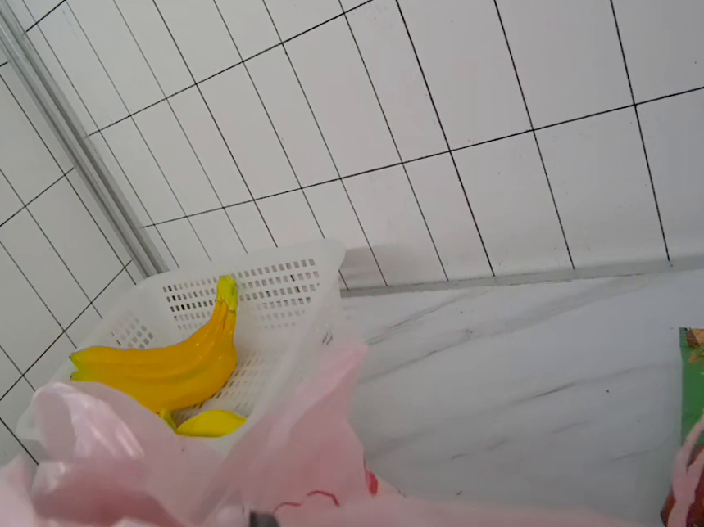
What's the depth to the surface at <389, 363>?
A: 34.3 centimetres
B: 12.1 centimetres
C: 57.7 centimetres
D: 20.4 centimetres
C: 57.7 centimetres
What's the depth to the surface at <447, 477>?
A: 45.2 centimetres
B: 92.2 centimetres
A: 45.2 centimetres
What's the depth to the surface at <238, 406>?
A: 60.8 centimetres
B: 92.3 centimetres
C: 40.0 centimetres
A: 60.8 centimetres
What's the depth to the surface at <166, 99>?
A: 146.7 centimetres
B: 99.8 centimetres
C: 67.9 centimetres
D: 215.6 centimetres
C: 67.9 centimetres
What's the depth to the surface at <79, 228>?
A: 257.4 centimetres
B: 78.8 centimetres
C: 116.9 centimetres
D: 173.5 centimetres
B: 78.8 centimetres
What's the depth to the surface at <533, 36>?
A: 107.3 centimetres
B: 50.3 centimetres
B: 50.3 centimetres
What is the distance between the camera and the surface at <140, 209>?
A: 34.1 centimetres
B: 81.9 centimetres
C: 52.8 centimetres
B: 81.9 centimetres
